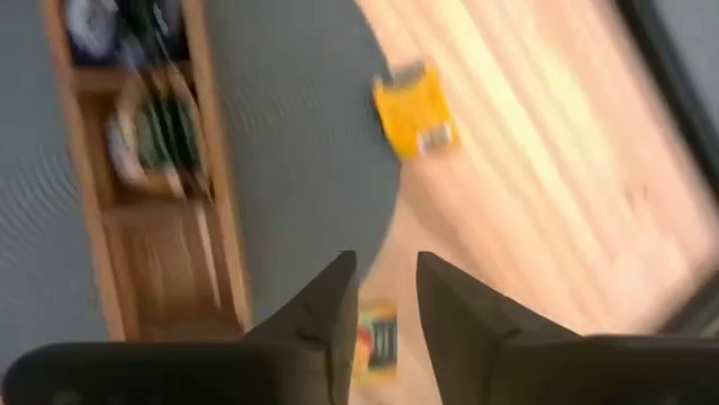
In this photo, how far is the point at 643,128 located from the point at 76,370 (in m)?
0.452

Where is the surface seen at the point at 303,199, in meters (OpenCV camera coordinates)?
(-0.040, -0.004, 0.279)

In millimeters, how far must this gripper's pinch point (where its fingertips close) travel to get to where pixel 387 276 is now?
195

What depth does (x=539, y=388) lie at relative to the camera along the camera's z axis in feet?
0.163

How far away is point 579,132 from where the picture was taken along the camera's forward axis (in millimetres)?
336

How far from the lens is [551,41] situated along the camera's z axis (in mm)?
323

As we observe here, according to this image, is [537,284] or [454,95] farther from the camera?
[537,284]

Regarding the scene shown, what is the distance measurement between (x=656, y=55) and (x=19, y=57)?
512mm

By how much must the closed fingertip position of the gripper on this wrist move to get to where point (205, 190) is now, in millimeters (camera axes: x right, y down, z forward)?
(-94, -26, 92)

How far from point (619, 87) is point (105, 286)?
1.467ft

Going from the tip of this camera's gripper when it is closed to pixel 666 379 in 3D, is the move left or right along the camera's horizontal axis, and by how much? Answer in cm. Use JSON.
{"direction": "right", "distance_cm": 2.0}

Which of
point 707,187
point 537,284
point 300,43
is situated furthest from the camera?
point 707,187

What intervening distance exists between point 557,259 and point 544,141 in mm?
111

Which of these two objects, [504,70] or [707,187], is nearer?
[504,70]

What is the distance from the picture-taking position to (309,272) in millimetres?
282

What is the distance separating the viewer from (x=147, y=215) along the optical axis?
210 millimetres

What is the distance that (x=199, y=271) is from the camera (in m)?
0.256

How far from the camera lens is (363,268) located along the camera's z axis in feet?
0.956

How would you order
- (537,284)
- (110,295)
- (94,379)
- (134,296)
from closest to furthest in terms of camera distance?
(94,379) → (110,295) → (134,296) → (537,284)

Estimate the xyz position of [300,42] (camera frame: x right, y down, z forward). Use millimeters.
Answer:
(-42, -122, 271)

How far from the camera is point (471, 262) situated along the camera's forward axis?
12.49 inches

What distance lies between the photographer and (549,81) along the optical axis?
0.325m

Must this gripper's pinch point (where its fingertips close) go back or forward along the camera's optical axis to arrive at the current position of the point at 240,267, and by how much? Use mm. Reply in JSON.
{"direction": "forward", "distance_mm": 115}

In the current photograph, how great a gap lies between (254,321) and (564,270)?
0.283 m

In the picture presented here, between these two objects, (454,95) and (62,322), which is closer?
(62,322)

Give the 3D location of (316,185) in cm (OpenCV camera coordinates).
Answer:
(-3.1, -1.5, 28.0)

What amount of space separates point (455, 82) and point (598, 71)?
0.148 m
